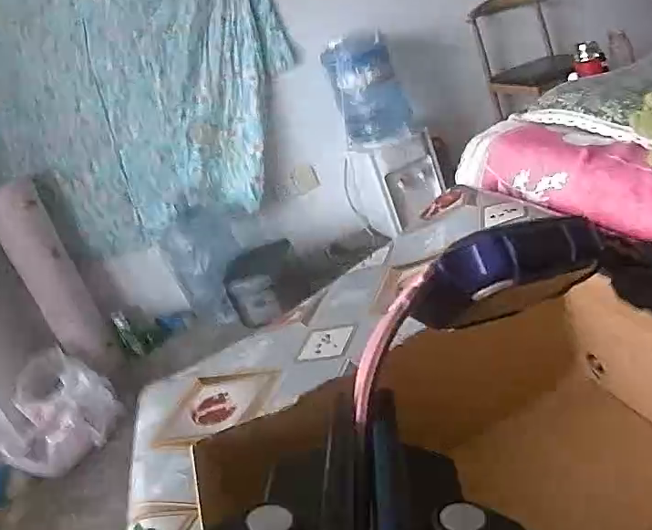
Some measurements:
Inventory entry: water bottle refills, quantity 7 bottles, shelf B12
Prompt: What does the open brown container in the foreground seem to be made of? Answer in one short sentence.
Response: It seems to be made of cardboard.

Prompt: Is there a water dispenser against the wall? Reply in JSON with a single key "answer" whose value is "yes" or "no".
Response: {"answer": "yes"}

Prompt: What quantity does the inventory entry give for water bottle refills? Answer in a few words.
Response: 7 bottles

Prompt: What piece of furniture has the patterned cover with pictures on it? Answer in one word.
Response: Table

Prompt: Give me the direct distance from the spot at x=497, y=270 to the surface at x=268, y=136. No need to be exact. Answer in a sentence.
Response: My estimate is 7 feet.

Prompt: I want to know how far the surface at x=288, y=306 is from the camera. No need to be exact. Tell me briefly.
Response: 6 feet from the camera.

Prompt: Is the camera closer to the surface at x=171, y=273 than to the worktop at x=206, y=400? Yes or no?
Response: no

Prompt: In terms of distance to the camera, which is greater: the open cardboard box at x=581, y=446 or the spot at x=497, y=270? Answer in a sentence.
Response: It would be the open cardboard box.

